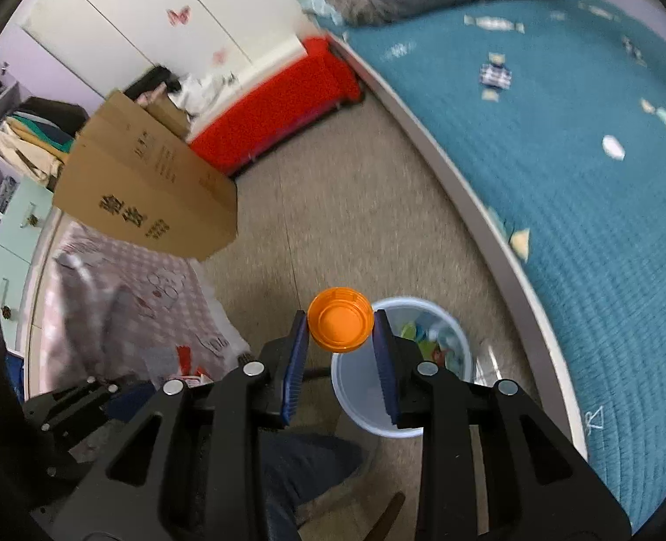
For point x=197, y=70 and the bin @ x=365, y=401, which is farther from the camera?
Point x=197, y=70
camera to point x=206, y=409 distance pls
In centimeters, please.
6.7 centimeters
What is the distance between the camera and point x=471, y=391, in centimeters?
7.3 centimeters
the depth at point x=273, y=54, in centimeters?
92.5 centimeters
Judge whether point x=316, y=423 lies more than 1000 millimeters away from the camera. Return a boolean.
False
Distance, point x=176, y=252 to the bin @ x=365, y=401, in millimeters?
1075 millimeters
